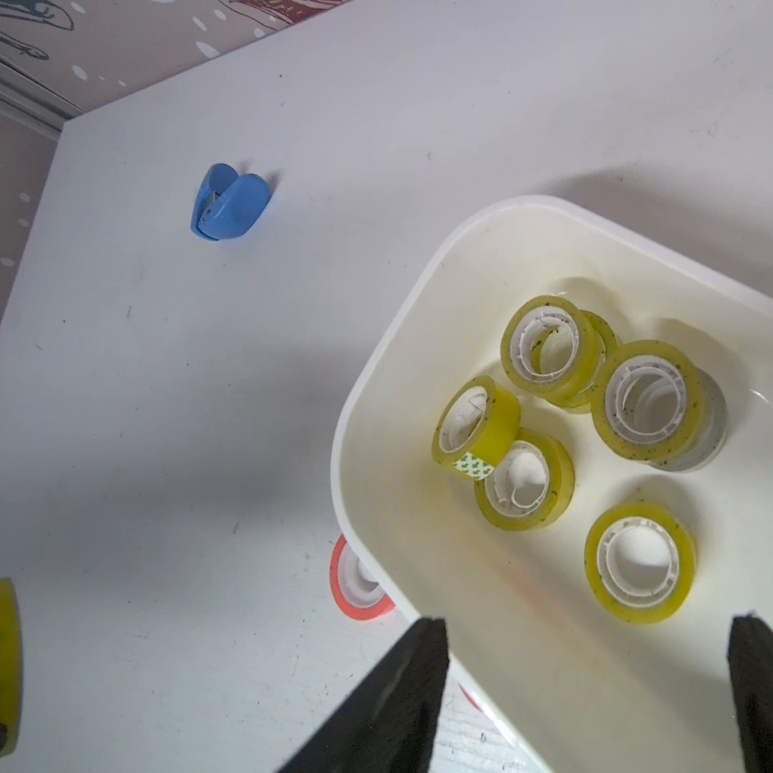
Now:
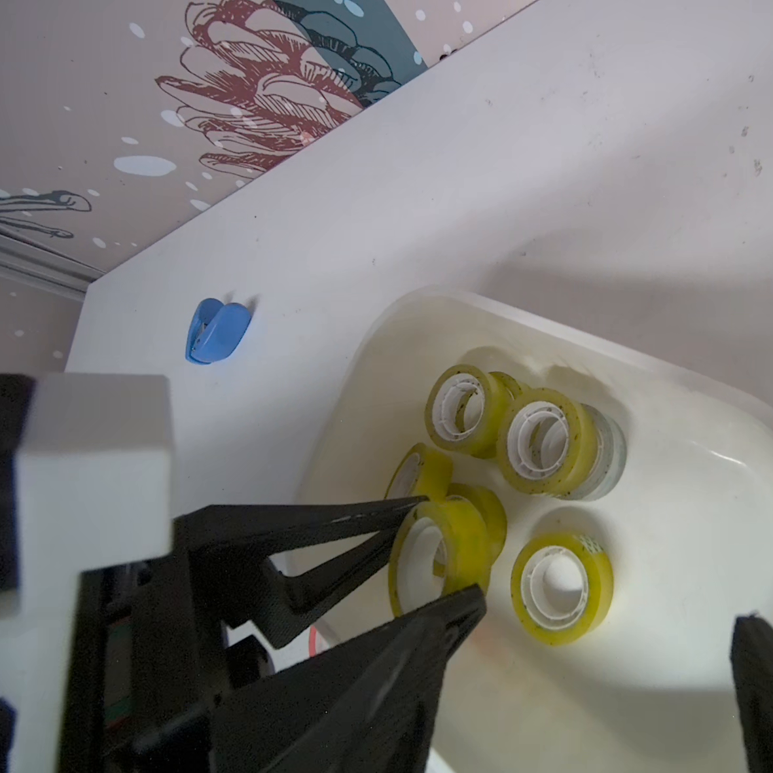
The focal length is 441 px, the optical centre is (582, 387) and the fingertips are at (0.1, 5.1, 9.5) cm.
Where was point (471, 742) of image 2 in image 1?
[532, 703]
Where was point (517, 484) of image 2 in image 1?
[615, 446]
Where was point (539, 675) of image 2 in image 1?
[603, 650]
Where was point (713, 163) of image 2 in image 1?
out of view
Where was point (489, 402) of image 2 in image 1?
[583, 346]
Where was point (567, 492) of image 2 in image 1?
[664, 462]
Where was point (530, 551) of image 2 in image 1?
[612, 518]
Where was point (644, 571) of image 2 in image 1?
[735, 560]
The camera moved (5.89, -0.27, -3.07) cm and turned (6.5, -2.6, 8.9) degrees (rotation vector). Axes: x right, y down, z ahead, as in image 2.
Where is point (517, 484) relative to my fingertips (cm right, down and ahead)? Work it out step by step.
In image 1: (615, 446)
Lens distortion: small
Without the rotation = (615, 446) rotated by (-6.5, 2.6, -8.9) degrees = (649, 491)
Shift in x = 649 - 517 = 132 px
Pixels from centre = 649 - 582 = 67 px
Depth = (focal length * move right - pixels from centre * move ahead) / shift = (441 * 5.89 - 67 * (-3.07)) / 132 = (2597.49 - (-205.69)) / 132 = 2803.18 / 132 = 21.2 cm
Right of the camera ≈ -3.2 cm
Down from the camera ≈ 4.4 cm
Offset = (right, down, depth) - fingertips = (-3.2, 4.4, 21.2) - (0.1, 5.1, 9.5) = (-3.3, -0.7, 11.7) cm
Between the fingers? no
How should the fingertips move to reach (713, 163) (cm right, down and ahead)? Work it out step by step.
In image 1: out of view, so can't triangulate
Depth by eye ≈ 25.8 cm
Right of the camera ≈ 7.6 cm
Down from the camera ≈ -12.2 cm
Offset = (right, down, depth) - fingertips = (7.6, -12.2, 25.8) - (0.1, 5.1, 9.5) = (7.5, -17.3, 16.3) cm
Between the fingers? no
